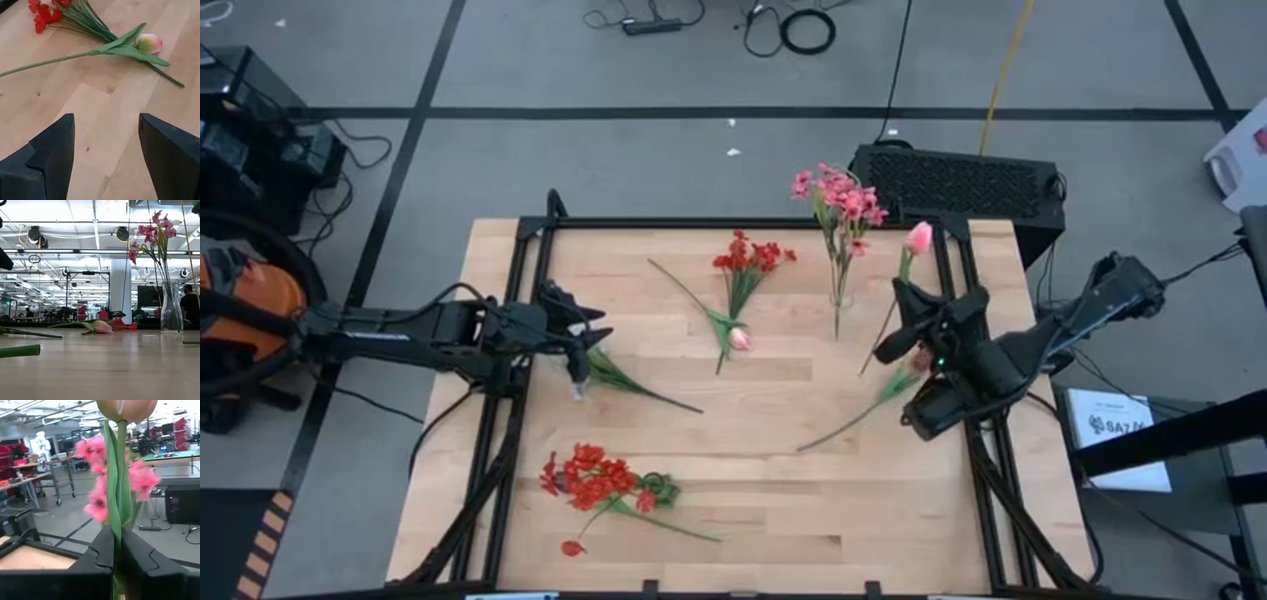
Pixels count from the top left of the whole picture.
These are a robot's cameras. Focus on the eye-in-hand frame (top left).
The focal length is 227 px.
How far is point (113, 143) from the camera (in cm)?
27.0
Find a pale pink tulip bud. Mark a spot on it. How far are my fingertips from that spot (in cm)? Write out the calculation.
Where the fingertips would meet: pixel (106, 127), depth: about 11.0 cm
Pale pink tulip bud: pixel (150, 44), depth: about 33.2 cm
Ahead = object depth - fingertip depth = 33.2 - 11.0 = 22.2 cm
Right of the fingertips: about 8.5 cm
Down from the fingertips: about -8.3 cm
Straight-line distance = sqrt(ahead^2 + right^2 + down^2) = sqrt(22.2^2 + 8.5^2 + (-8.3)^2) = 25.2 cm
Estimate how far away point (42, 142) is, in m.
0.07
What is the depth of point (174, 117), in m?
0.29
